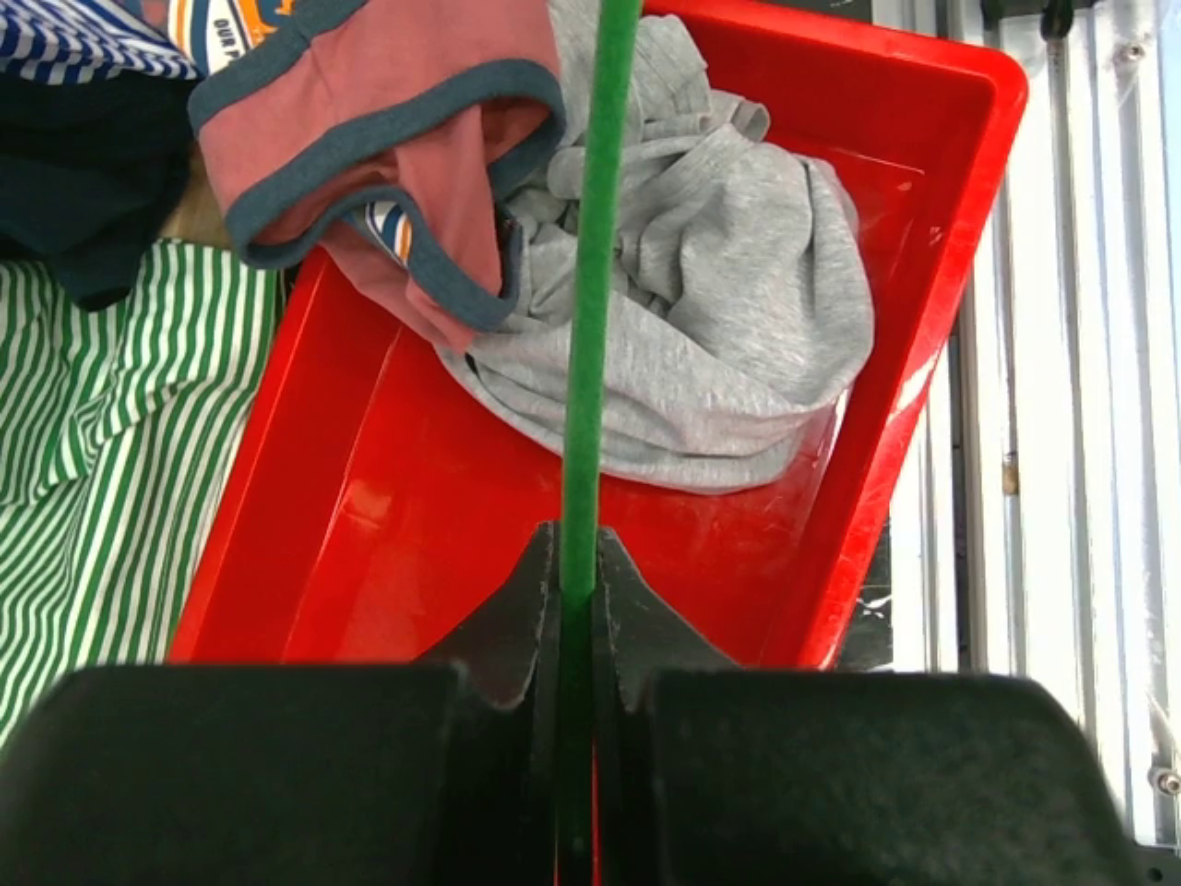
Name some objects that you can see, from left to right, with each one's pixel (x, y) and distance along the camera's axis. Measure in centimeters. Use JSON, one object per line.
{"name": "black cloth garment", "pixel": [91, 174], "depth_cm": 31.9}
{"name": "green striped cloth", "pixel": [120, 427], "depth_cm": 38.8}
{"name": "red plastic tray", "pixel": [369, 504], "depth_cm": 41.8}
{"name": "pink shirt", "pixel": [388, 135], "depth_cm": 29.3}
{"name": "gray cloth garment", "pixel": [740, 307], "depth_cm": 32.0}

